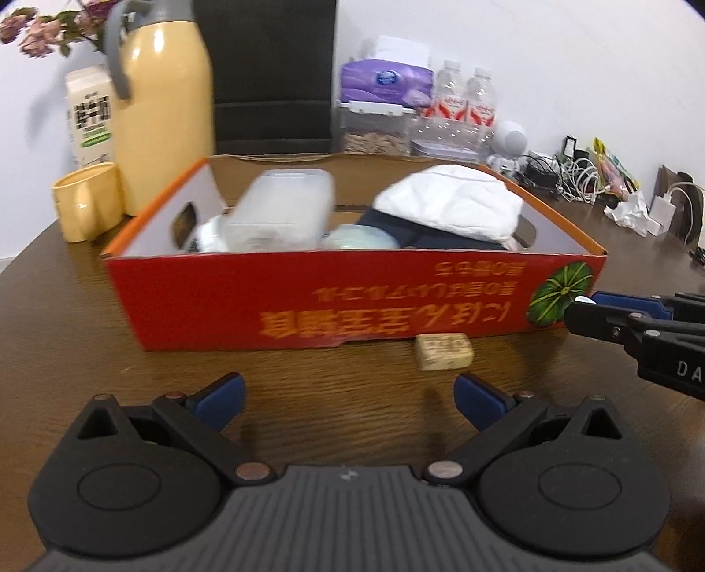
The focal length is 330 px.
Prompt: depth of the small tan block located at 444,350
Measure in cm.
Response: Depth: 18.8 centimeters.

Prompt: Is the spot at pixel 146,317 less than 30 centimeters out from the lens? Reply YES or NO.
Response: YES

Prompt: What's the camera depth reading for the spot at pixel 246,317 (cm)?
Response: It's 17.2 centimeters away.

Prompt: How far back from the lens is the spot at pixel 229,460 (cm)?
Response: That's 6.2 centimeters.

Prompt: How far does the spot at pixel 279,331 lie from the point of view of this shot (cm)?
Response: Somewhere near 18.3 centimeters.

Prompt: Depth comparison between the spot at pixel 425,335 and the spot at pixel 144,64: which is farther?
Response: The spot at pixel 144,64 is deeper.

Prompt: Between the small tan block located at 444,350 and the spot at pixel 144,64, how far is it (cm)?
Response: Best guess: 41.1 centimeters.

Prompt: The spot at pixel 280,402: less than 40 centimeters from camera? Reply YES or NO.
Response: YES

